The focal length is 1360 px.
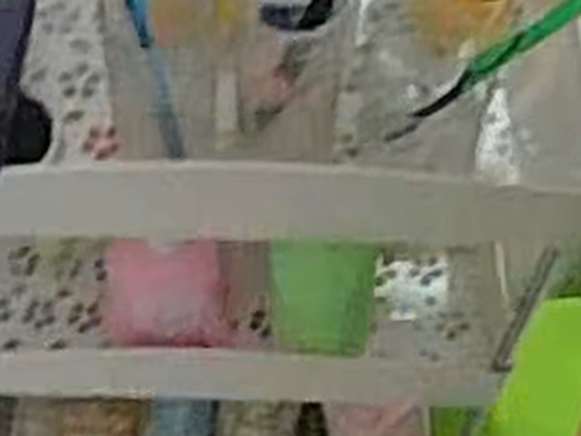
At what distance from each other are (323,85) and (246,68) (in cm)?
9.8

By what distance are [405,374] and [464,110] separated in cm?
26.9

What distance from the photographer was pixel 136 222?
28.46 inches

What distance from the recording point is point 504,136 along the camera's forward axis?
2.567 ft

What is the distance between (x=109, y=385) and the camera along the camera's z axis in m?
0.939

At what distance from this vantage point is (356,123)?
31.39 inches

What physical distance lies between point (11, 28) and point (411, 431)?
544 mm

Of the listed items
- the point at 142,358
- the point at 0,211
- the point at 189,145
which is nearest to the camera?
the point at 0,211

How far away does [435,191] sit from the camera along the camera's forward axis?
71.4 cm

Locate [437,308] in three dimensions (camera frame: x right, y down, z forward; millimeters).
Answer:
(105, 66, 991)

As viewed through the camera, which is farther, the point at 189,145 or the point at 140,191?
the point at 189,145

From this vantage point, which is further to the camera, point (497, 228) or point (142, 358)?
point (142, 358)

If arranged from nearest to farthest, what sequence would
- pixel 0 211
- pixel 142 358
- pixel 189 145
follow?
1. pixel 0 211
2. pixel 189 145
3. pixel 142 358

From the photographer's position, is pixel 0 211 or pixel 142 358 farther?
pixel 142 358

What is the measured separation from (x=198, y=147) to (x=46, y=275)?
0.267 metres

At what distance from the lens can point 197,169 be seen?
0.694 m

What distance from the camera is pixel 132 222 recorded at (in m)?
0.724

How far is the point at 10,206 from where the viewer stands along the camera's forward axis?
0.692m

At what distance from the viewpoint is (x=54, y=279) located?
99.1cm

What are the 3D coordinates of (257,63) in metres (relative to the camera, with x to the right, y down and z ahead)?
(-0.018, -0.081, 0.718)

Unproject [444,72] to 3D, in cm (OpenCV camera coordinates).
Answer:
(8.9, -8.5, 80.5)

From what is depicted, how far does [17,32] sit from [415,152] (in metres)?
0.231

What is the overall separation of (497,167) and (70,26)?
26.6 centimetres
